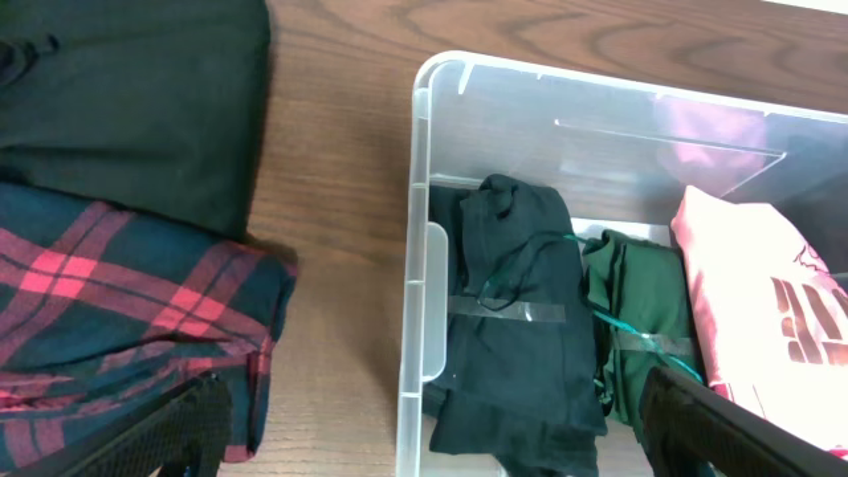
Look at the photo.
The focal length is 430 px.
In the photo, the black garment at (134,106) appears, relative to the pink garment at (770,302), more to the left.
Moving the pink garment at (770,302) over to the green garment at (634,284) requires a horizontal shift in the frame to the left.
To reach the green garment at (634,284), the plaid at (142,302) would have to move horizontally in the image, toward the right.
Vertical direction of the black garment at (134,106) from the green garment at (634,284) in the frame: up
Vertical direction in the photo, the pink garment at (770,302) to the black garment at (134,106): up.
